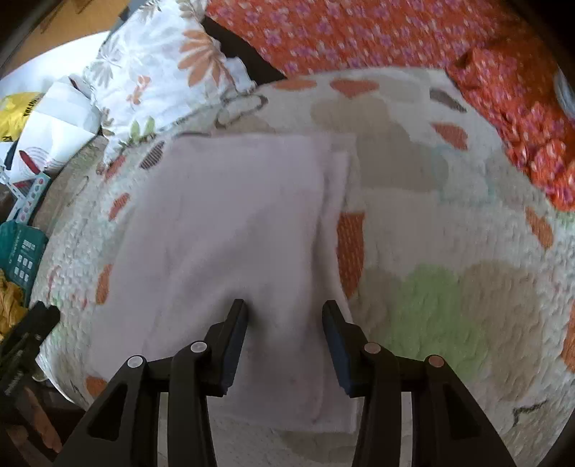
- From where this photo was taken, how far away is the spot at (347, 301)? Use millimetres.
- 150 millimetres
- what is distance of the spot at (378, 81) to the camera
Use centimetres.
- 28.4 centimetres
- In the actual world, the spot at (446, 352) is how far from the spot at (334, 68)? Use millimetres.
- 538 millimetres
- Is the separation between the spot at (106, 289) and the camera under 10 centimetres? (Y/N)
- N
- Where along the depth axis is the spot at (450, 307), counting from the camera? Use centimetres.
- 12.6 centimetres
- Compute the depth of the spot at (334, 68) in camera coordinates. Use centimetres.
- 36.4 centimetres
